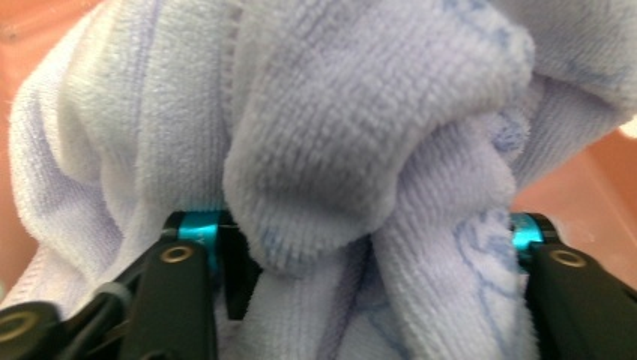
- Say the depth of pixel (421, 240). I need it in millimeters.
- 62 millimeters
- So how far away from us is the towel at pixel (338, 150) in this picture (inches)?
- 2 inches
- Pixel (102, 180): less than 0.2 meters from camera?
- yes
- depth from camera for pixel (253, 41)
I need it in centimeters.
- 6 centimeters
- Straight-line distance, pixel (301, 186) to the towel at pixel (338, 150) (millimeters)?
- 10 millimeters
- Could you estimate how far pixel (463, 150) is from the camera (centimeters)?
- 6 centimeters
